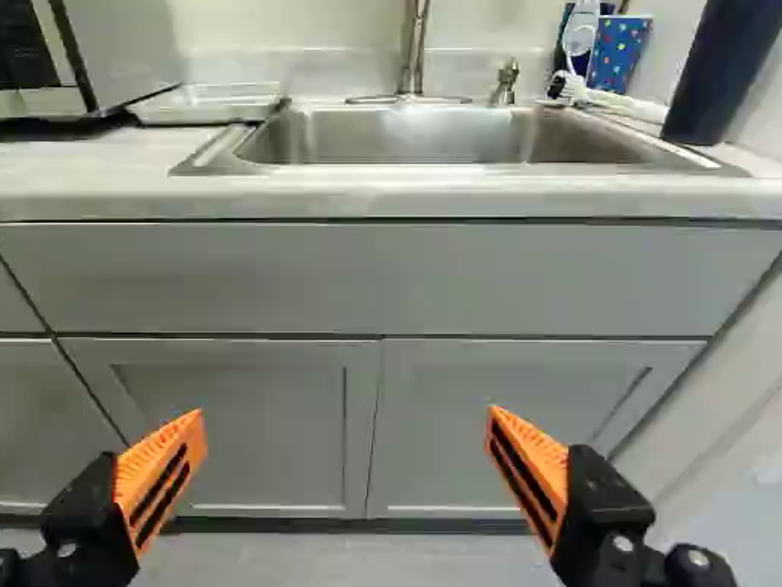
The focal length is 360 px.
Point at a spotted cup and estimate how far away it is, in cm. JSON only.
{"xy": [617, 51], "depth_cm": 62.7}
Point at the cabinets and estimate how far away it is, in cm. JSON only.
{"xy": [524, 277], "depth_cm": 41.7}
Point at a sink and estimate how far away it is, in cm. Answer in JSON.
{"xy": [448, 140], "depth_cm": 74.0}
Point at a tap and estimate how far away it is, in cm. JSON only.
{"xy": [414, 29], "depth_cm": 64.4}
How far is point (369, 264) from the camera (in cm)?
40.9
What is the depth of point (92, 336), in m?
0.46
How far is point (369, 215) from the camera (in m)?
0.38
